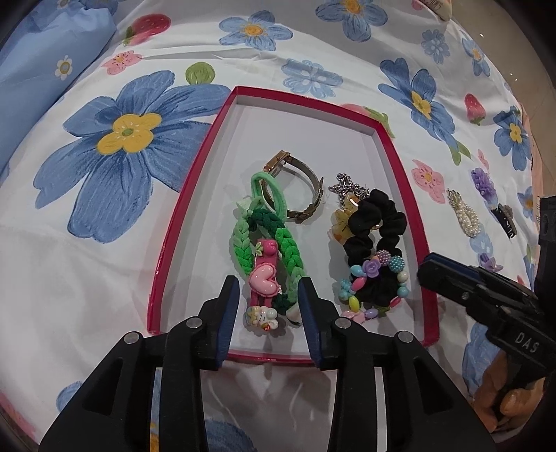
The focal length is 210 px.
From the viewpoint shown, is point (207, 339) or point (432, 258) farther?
point (432, 258)

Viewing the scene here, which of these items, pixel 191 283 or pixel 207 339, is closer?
pixel 207 339

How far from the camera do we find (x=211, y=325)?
0.258 ft

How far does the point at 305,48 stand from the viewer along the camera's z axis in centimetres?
30.9

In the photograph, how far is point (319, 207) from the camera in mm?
191

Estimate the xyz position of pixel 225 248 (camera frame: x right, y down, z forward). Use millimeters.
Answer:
(-32, 15, 157)

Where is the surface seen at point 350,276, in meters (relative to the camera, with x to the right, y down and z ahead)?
(0.063, 0.037, 0.153)

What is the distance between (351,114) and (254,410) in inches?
13.32

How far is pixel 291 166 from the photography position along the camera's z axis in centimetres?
21.1

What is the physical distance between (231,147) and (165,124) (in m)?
0.09

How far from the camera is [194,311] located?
0.430ft

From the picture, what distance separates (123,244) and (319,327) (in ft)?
0.49

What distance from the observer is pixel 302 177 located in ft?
0.68

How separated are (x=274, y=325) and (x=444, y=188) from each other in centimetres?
32.4

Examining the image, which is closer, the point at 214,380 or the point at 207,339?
the point at 207,339

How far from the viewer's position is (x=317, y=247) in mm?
170

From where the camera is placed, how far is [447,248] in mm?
195

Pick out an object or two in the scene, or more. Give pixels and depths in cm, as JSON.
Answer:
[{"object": "pink clip", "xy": [263, 278], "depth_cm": 12.9}]
